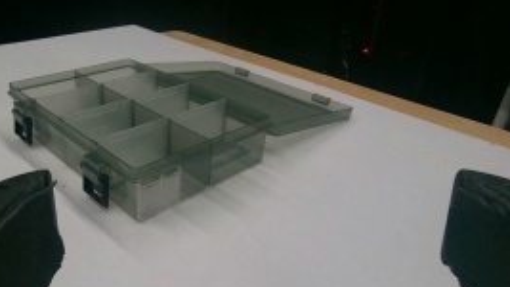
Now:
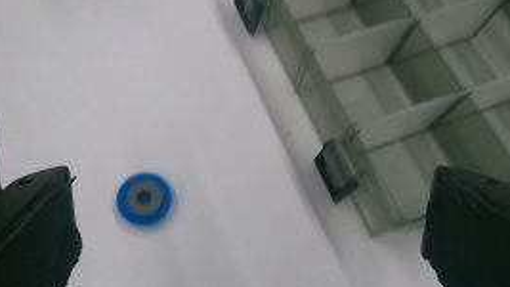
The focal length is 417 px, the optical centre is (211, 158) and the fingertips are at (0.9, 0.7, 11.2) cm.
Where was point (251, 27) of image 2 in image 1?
[29, 141]
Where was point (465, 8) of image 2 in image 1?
[160, 92]
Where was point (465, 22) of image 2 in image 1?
[160, 96]
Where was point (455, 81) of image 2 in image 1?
[158, 113]
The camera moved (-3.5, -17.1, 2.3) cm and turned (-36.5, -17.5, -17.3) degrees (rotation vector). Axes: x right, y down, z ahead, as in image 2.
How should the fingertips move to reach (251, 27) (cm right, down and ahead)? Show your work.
Same point in image 1: (29, 141)
Lens distortion: small
With the camera's turn undone = (29, 141) rotated by (36.5, 17.5, 17.3) degrees = (199, -211)
Shift in y = -211 - 27 = -238 px
Pixels from centre = -211 - 158 = -369 px
Depth = (focal length · move down - pixels from centre · move ahead) / shift = (417 · (-17.1) - (-369) · 2.3) / (-238) = (-7130.7 - (-848.7)) / (-238) = -6282 / (-238) = 26.4 cm
Right of the camera = (x - centre x) · depth / focal length = (251 - 211) · 26.4 / 417 = 2.5 cm
Down from the camera = (y - centre y) · depth / focal length = (27 - 158) · 26.4 / 417 = -8.3 cm
From the fingertips = (right, down, depth) - fingertips = (2.5, -8.3, 26.4) - (0.9, 0.7, 11.2) = (1.6, -9.0, 15.2) cm
Is that point where the fingertips would close? no
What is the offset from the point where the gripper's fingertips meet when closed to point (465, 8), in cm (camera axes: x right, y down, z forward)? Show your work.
Same point in image 1: (160, 92)
Lens distortion: small
With the camera's turn undone = (160, 92) rotated by (36.5, 17.5, 17.3) degrees = (384, -266)
Shift in y = -266 - 8 = -274 px
Pixels from centre = -266 - 158 = -424 px
Depth = (focal length · move down - pixels from centre · move ahead) / shift = (417 · (-17.1) - (-424) · 2.3) / (-274) = (-7130.7 - (-975.2)) / (-274) = -6155.5 / (-274) = 22.5 cm
Right of the camera ≈ 13.9 cm
Down from the camera ≈ -8.2 cm
From the fingertips = (right, down, depth) - fingertips = (13.9, -8.2, 22.5) - (0.9, 0.7, 11.2) = (13.0, -8.9, 11.3) cm
Is that point where the fingertips would close? no
